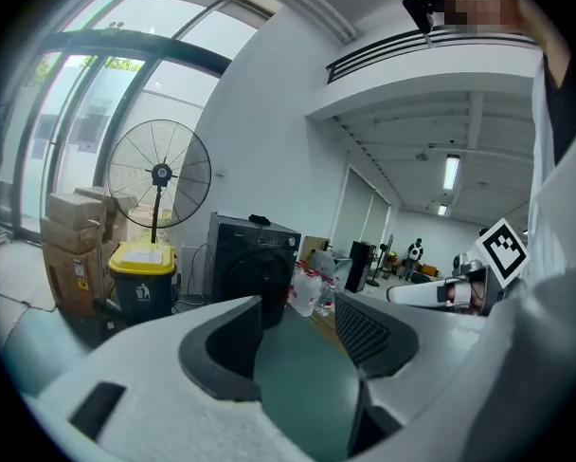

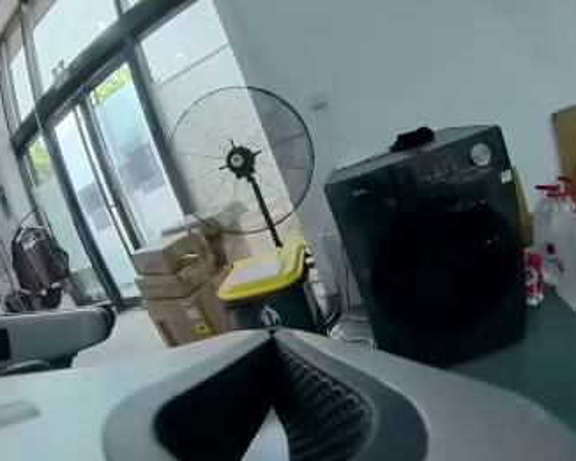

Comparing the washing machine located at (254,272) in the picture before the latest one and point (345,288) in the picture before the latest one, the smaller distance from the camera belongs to the washing machine located at (254,272) in the picture before the latest one.
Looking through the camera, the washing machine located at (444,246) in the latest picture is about 0.81m away.
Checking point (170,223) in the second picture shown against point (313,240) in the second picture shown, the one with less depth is point (313,240) in the second picture shown.
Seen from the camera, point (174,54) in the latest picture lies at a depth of 1.85m.
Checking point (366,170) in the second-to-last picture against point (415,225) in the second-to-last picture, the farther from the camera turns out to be point (415,225) in the second-to-last picture.
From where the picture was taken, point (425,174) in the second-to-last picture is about 2.25m away.
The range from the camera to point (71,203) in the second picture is 2.60m.
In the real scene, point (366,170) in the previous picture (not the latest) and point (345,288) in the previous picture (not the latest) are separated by 2.72m, point to point.
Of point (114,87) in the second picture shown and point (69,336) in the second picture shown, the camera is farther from point (114,87) in the second picture shown.
